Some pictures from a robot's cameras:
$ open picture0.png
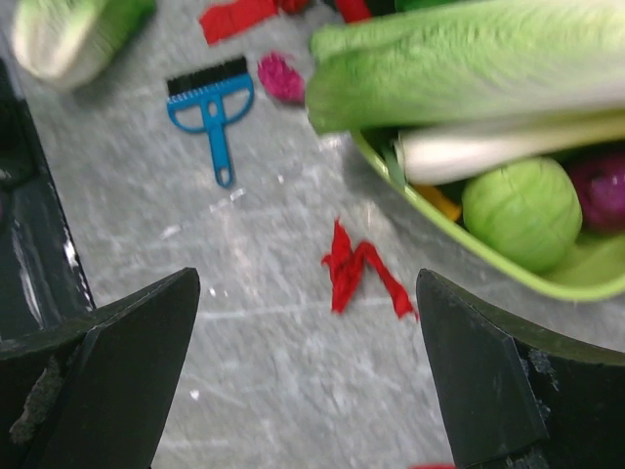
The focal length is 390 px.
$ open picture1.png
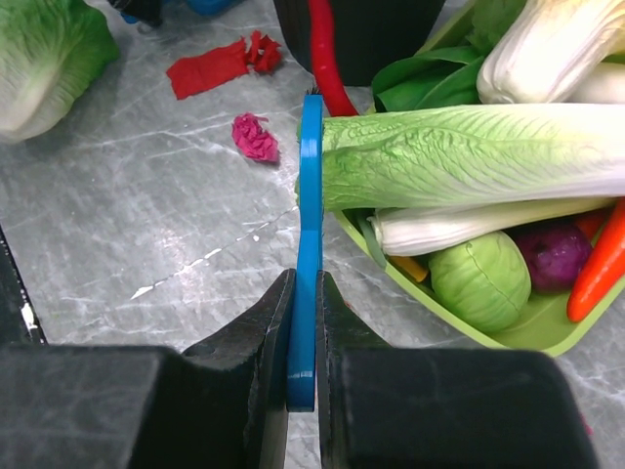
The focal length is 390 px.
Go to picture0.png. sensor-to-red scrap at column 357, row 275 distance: 0.37 m.
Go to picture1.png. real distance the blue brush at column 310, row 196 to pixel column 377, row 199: 0.16 m.
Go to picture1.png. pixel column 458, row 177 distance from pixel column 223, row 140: 0.29 m.
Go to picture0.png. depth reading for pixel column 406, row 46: 0.26 m.
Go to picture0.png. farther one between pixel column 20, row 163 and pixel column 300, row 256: Pixel column 20, row 163.
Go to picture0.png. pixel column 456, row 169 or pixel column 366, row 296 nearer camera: Pixel column 456, row 169.
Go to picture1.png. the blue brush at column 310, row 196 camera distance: 0.15 m.
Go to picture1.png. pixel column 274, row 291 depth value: 0.11 m.
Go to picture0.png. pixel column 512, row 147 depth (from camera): 0.30 m.
